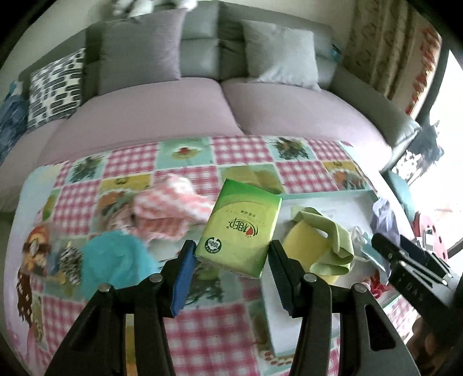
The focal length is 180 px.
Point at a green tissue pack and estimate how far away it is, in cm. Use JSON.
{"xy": [235, 239], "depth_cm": 11.4}
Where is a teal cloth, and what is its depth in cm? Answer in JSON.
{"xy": [118, 259], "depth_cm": 13.9}
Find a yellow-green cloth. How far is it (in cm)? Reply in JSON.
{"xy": [335, 261], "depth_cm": 19.1}
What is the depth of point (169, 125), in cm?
42.2
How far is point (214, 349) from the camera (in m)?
0.16
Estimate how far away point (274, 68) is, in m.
0.62
